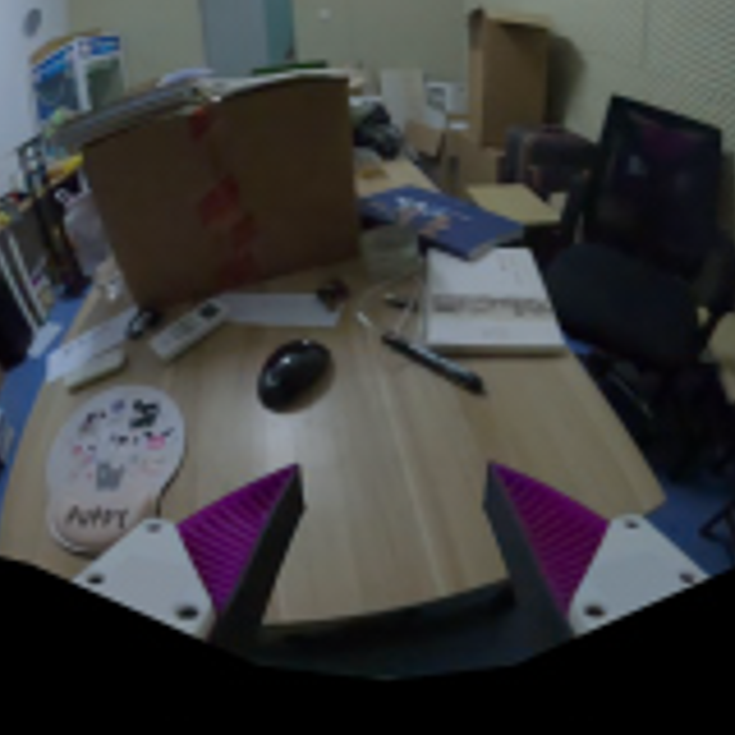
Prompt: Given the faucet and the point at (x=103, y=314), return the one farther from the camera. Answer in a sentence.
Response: I can't find the faucet in this picture.

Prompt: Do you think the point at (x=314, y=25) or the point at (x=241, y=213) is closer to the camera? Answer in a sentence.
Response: The point at (x=241, y=213) sits closer.

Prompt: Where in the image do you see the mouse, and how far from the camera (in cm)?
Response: (x=296, y=374), 46.2 cm

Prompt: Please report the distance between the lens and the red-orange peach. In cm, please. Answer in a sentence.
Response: I can't tell, because I don't see any red-orange peach.

